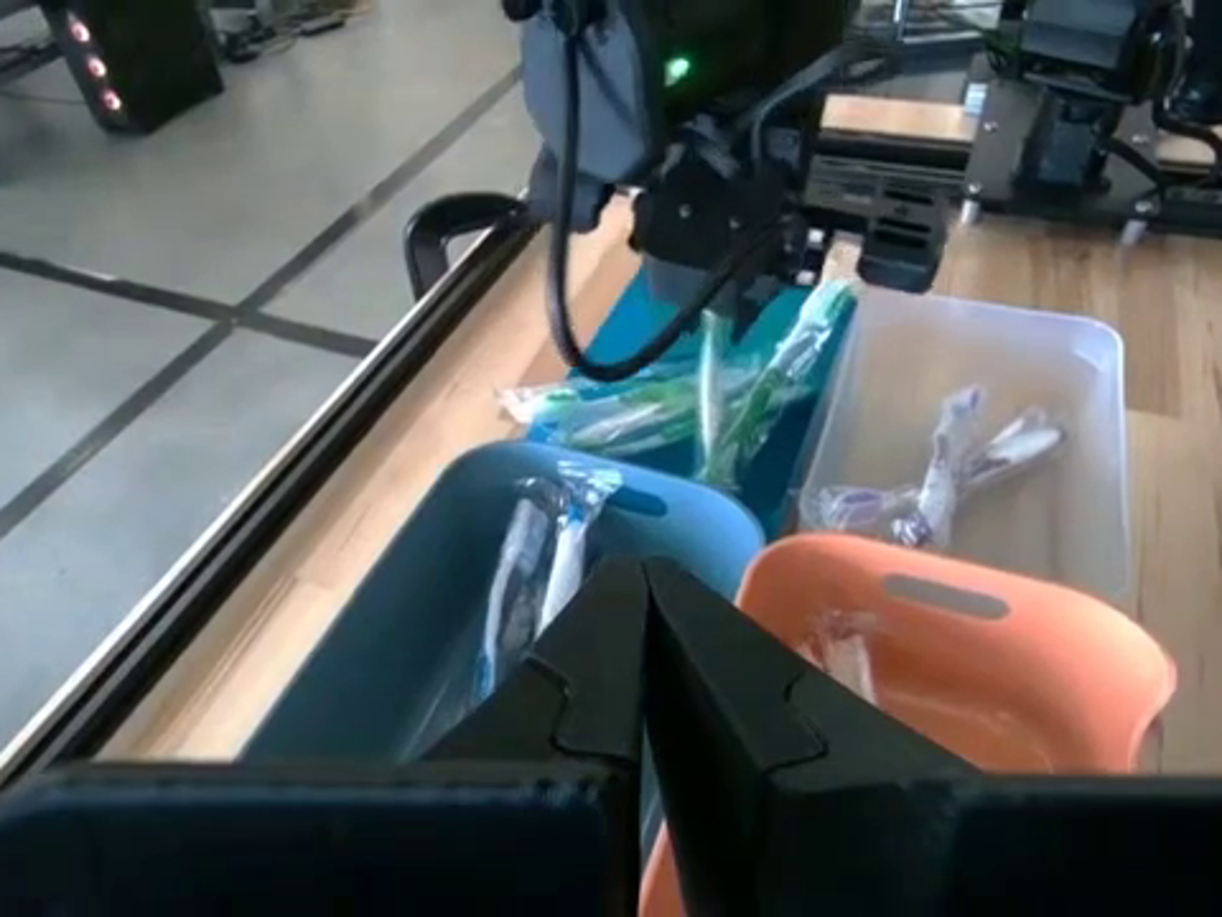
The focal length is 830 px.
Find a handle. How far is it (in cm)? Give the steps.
Pixel: (459, 215)
Endpoints: (406, 264), (493, 194)
Size in pixels = √((493 - 406)² + (264 - 194)²) = 112 px
Actual size ≈ 8.5 cm
Depth = focal length · actual size / size in pixels = 830 · 8.5 / 112 = 63.0 cm
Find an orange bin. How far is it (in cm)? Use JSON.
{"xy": [1019, 671], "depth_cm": 32.2}
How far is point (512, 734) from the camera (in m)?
0.062
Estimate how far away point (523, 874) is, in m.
0.036
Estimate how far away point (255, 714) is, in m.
0.381
